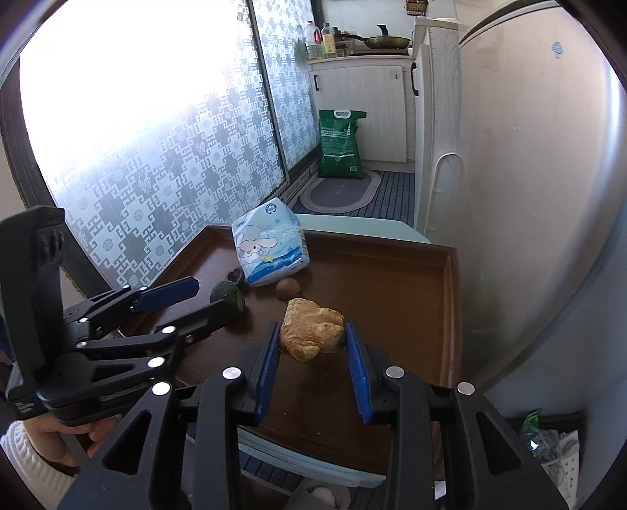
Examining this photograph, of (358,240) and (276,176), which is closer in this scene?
(358,240)

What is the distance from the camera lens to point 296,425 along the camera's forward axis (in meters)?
0.117

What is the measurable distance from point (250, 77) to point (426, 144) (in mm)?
727

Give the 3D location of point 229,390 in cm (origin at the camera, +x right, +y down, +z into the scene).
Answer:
(-2.7, 4.1, 6.7)

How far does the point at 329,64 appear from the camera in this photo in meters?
0.994

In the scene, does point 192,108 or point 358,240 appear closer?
point 358,240

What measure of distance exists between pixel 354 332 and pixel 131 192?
0.592 meters

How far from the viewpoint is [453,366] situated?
114 millimetres

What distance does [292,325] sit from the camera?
119mm

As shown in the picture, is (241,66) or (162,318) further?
(241,66)

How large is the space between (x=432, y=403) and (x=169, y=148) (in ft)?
2.324

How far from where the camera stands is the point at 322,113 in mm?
1214

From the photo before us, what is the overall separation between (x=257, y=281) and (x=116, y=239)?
0.473 meters

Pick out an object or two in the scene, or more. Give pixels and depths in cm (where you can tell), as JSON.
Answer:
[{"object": "tan ginger root", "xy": [309, 320], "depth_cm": 12.2}, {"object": "patterned window wall", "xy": [156, 176]}]

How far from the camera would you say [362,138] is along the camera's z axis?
4.153 ft

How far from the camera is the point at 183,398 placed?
67 millimetres

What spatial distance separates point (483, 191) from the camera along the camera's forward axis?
23.2cm

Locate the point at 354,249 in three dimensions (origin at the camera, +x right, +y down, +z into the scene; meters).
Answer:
(0.037, -0.014, 0.214)
